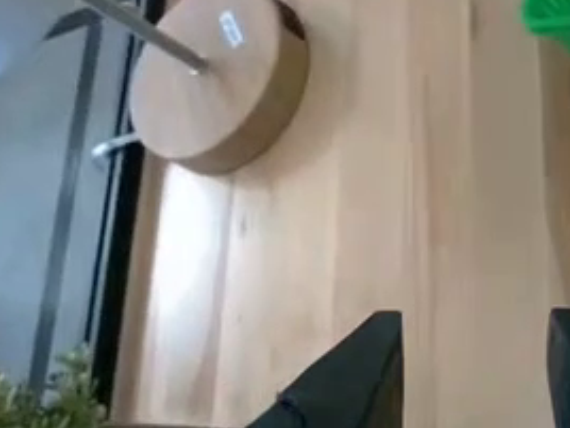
**Question:** How far into the scene is the spot at (241, 341), counting from the camera? [cm] Use a full sentence.
**Answer:** In this image, the depth of the spot at (241, 341) is roughly 46.4 cm.

**Question:** Estimate how far from the lens the spot at (90, 111) is. [cm] Use a full sentence.
**Answer:** Looking through the camera, the spot at (90, 111) is about 235.8 cm away.

**Question:** The spot at (226, 224): less than 30 cm from camera?
**Answer:** no

**Question:** Tell me the distance between the camera and the spot at (507, 382). [cm] Answer in a sentence.
**Answer:** The distance between the camera and the spot at (507, 382) comes out to 34.4 cm.

**Question:** Does the spot at (20, 303) lie beyond 100 cm of the camera?
**Answer:** yes

**Question:** What's the range from the camera to the spot at (249, 203)? [cm] Use a full sentence.
**Answer:** By my estimate, the spot at (249, 203) is 49.3 cm from the camera.

**Question:** How far is the spot at (390, 1) from where the picture was taken? [cm] Use a full sentence.
**Answer:** The distance from the camera to the spot at (390, 1) is 46.5 cm.

**Question:** Length of the straight line joining the spot at (226, 224) and the spot at (390, 1)? [cm] Use a full sentence.
**Answer:** The direct distance between the spot at (226, 224) and the spot at (390, 1) works out to 19.2 cm.

